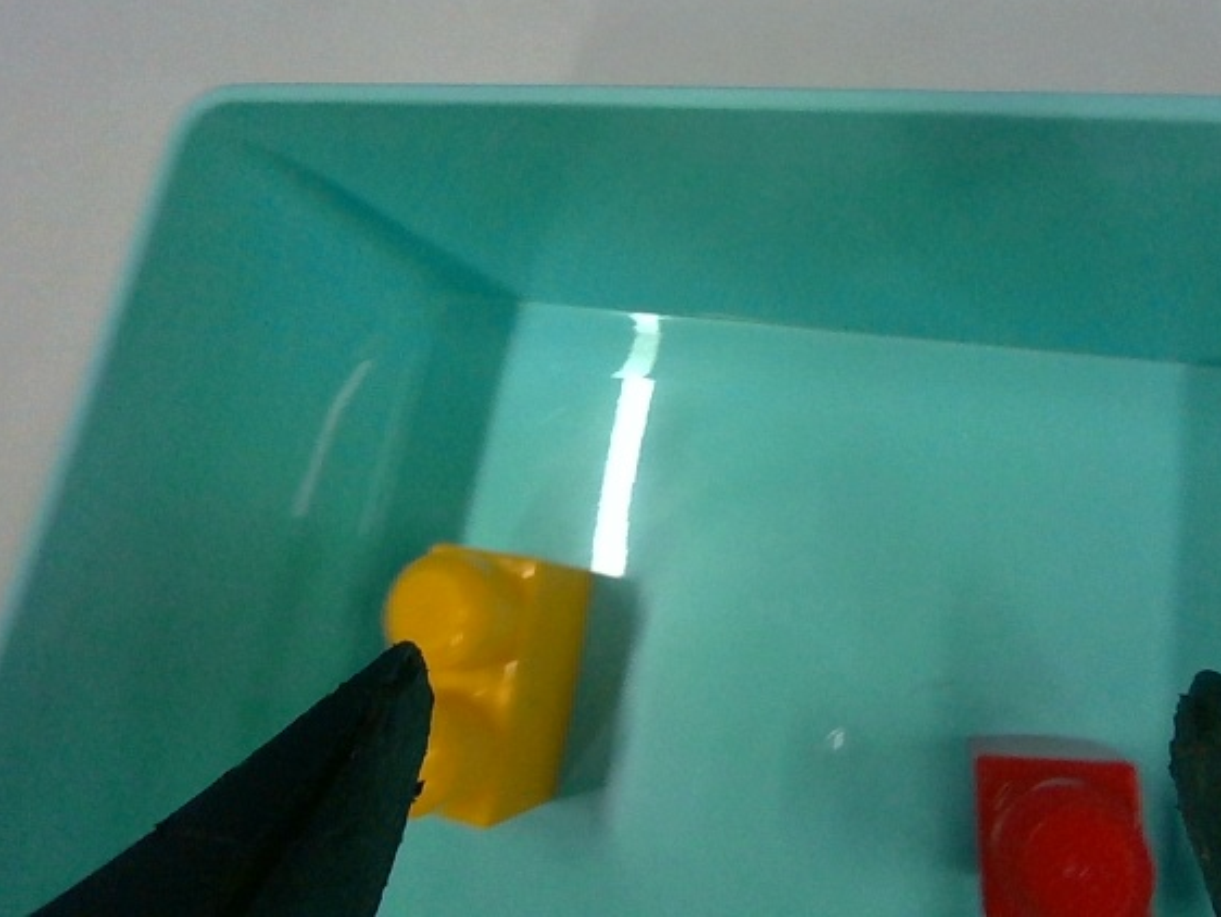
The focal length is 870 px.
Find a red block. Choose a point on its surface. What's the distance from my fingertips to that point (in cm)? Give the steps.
Where the fingertips would meet: pixel (778, 614), depth ≈ 10.1 cm
Red block: pixel (1061, 839), depth ≈ 15.4 cm
Ahead = object depth − fingertip depth = 15.4 − 10.1 = 5.3 cm
Right of the fingertips ≈ 5.5 cm
Down from the fingertips ≈ 5.3 cm
Total distance = √(ahead² + right² + down²) = √(5.3² + 5.5² + 5.3²) = 9.3 cm
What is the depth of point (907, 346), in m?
0.23
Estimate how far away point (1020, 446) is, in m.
0.22
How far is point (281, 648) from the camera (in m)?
0.23
